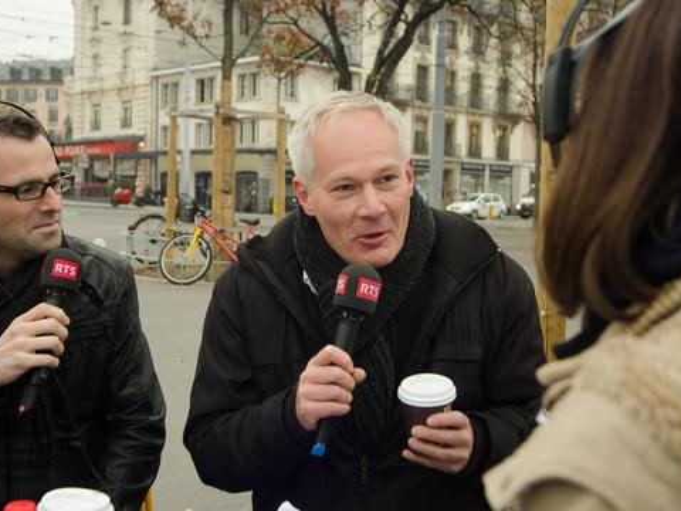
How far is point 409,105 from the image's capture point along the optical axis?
51205 mm

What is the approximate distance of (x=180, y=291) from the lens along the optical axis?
1065 centimetres

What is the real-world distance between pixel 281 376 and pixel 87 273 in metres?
0.72

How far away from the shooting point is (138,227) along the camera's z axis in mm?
12940

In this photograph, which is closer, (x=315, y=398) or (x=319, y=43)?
(x=315, y=398)

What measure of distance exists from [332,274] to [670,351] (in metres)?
1.41

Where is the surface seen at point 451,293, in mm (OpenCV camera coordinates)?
(289, 98, 2181)

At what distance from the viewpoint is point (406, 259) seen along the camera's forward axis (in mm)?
2253

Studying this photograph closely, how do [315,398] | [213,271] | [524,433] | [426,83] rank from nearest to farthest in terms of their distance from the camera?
[315,398] → [524,433] → [213,271] → [426,83]

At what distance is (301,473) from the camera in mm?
2154

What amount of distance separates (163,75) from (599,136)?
52.4 metres

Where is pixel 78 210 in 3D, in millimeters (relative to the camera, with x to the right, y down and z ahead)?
(-11295, -1929, 35521)

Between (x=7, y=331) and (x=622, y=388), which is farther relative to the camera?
(x=7, y=331)

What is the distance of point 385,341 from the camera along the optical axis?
2.14 m

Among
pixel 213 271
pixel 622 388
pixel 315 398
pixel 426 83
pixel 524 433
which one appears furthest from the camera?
pixel 426 83

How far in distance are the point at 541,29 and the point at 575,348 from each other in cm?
1493

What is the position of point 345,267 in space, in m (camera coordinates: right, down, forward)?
(0.01, 0.03, 2.19)

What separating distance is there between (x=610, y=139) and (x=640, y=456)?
384 millimetres

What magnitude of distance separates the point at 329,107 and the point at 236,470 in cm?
100

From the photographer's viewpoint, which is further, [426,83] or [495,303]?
[426,83]

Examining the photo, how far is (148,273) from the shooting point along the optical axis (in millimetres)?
12388

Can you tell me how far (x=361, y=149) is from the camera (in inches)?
90.1

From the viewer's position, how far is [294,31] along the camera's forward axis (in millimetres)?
14487
